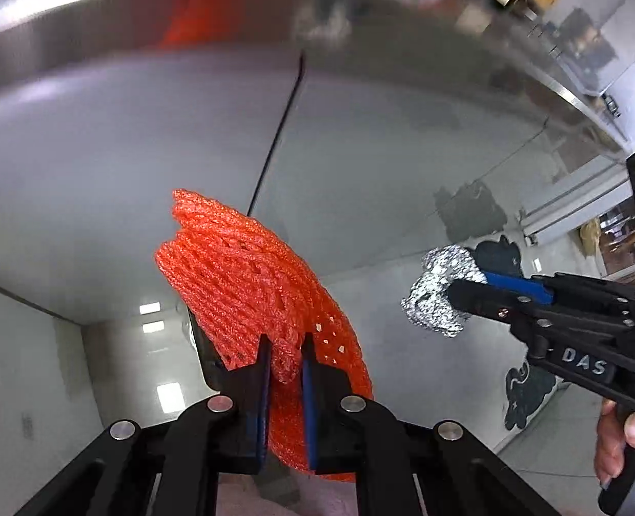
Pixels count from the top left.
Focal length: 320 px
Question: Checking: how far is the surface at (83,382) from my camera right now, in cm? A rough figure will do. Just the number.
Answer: 52

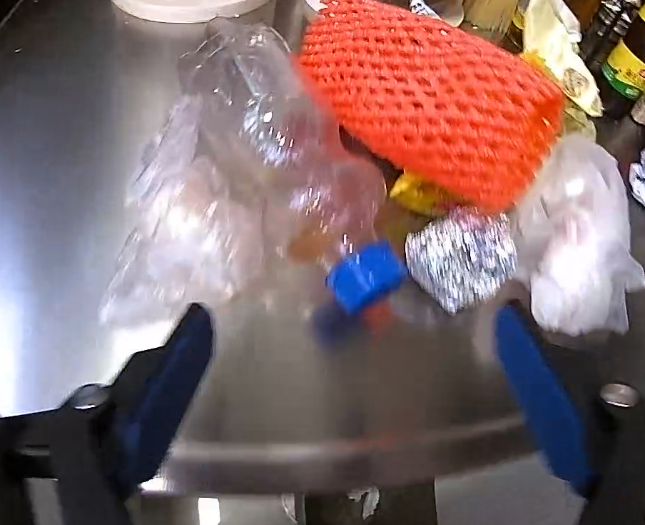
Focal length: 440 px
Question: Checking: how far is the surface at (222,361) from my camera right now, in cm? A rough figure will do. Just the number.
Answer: 18

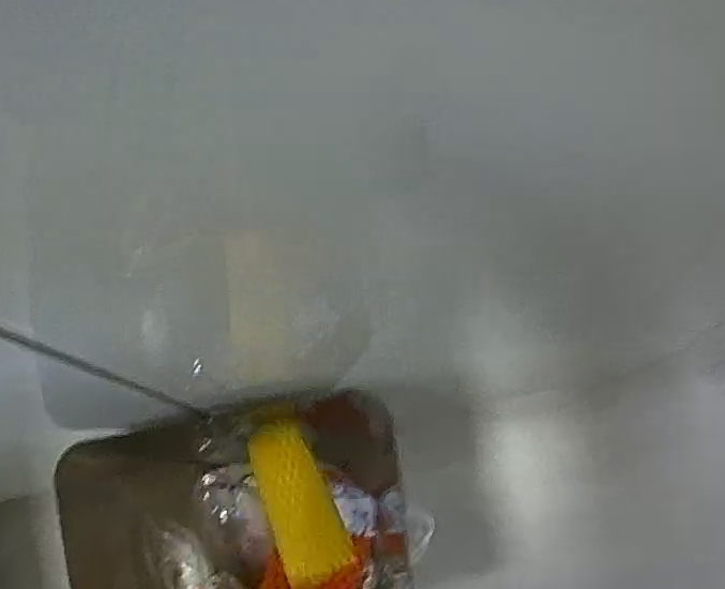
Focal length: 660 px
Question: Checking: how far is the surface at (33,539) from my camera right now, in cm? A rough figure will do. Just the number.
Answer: 65

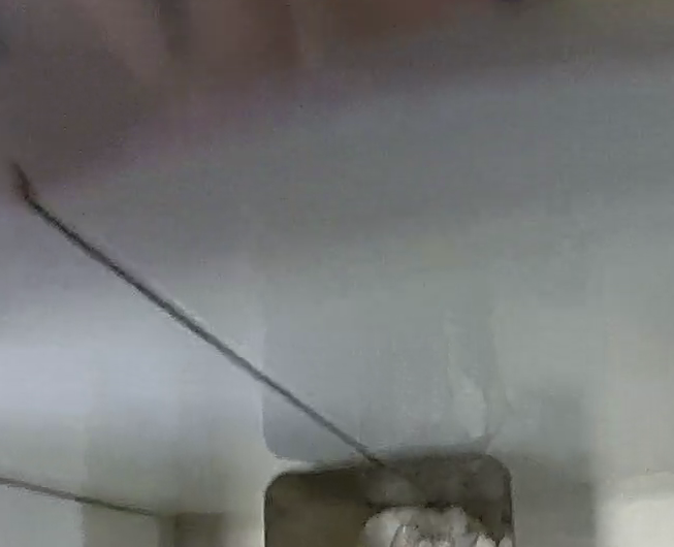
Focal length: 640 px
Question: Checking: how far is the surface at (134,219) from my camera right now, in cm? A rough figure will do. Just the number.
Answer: 17

